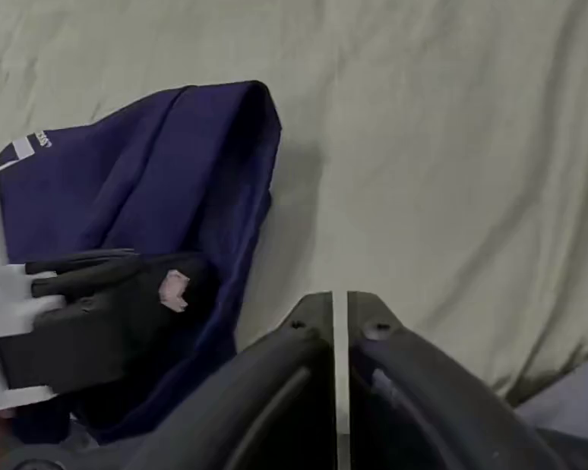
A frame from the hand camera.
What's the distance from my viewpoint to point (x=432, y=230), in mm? approximately 259 millimetres
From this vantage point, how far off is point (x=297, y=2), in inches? approximately 14.9 inches
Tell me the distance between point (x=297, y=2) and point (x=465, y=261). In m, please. approximately 0.296 metres
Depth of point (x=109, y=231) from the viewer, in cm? approximately 27.6 centimetres
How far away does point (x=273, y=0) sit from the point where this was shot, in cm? approximately 39.0 centimetres
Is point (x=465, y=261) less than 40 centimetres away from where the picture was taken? yes
